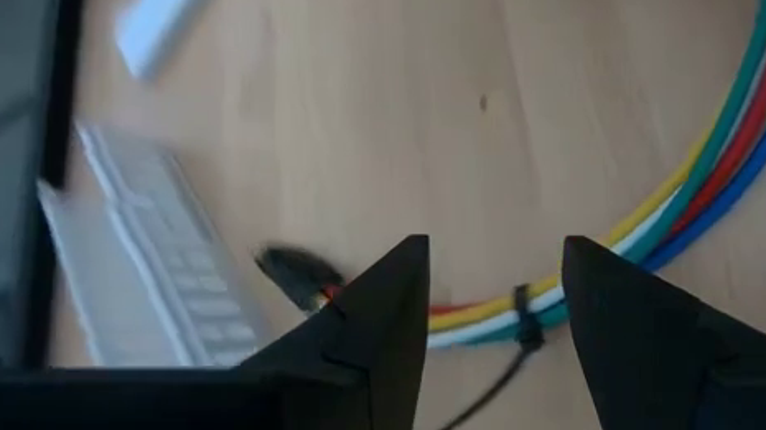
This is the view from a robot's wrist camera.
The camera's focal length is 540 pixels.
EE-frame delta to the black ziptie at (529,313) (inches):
right 0.5, down 1.9 and forward 1.9
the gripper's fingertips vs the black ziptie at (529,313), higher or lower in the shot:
higher
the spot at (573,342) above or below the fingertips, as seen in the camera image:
below
